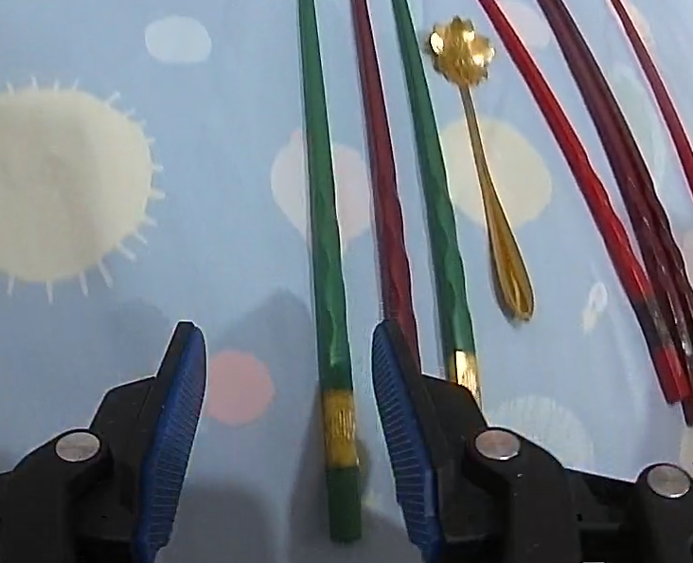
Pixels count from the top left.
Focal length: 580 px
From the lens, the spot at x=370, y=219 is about 18 centimeters away.
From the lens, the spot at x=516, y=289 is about 18 centimeters away.
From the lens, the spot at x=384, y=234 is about 17 centimeters away.
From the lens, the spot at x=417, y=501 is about 8 centimeters away.
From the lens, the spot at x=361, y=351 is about 16 centimeters away.
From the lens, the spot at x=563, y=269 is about 19 centimeters away.
